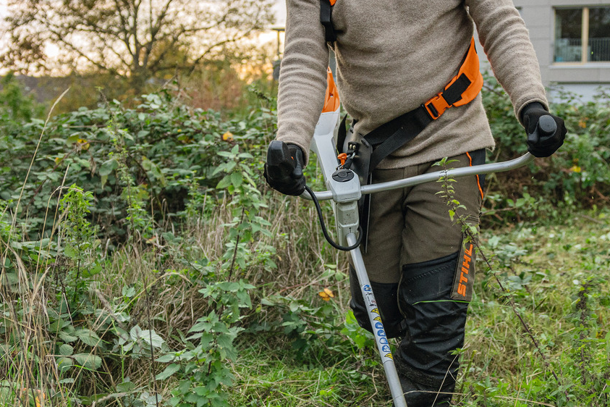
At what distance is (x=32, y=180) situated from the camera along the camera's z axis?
19.0 ft

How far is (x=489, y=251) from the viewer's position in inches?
192

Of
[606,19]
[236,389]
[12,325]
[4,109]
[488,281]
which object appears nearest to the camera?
[12,325]

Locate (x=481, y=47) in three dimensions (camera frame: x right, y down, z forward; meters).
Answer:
(0.62, -0.54, 2.92)

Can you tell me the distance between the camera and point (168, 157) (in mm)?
5894

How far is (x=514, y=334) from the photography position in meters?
3.64

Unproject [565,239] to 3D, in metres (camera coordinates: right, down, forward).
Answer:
(2.02, 0.28, 6.32)

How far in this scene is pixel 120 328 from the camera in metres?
2.87

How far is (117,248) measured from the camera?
15.0ft

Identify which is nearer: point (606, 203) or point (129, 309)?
point (129, 309)

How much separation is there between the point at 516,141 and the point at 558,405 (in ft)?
17.9

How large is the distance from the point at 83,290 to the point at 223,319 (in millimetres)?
1409

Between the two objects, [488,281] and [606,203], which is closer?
[488,281]

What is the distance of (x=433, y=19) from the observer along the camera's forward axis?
2839 mm

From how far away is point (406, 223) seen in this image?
292cm

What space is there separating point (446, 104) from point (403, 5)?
14.1 inches

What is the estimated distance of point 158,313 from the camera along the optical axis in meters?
3.40

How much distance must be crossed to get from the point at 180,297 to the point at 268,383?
537mm

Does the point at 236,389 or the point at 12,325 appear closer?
the point at 12,325

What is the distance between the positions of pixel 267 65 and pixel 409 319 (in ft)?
33.4

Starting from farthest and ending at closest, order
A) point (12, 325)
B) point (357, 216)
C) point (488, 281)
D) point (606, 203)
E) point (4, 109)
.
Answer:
point (4, 109), point (606, 203), point (488, 281), point (12, 325), point (357, 216)

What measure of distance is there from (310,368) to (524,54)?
1661 mm

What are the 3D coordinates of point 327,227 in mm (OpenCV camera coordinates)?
(124, 129, 4436)
